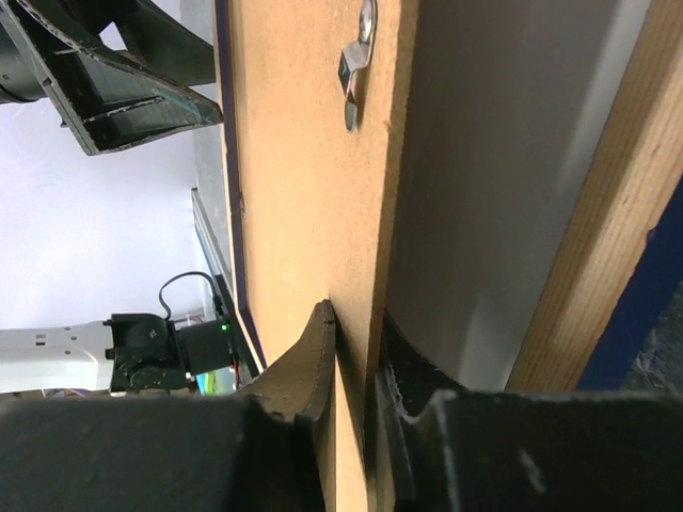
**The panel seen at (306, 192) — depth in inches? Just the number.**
6.4

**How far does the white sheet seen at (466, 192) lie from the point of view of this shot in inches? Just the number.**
5.4

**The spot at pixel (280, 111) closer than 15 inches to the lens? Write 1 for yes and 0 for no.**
1

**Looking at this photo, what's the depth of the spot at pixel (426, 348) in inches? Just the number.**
6.8

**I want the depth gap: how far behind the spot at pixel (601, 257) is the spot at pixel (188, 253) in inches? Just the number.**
30.6

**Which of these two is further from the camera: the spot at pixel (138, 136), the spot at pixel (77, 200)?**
spot at pixel (77, 200)

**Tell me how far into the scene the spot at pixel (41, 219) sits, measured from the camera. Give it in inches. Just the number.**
28.6

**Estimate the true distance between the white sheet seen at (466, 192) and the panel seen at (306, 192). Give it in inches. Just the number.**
2.2

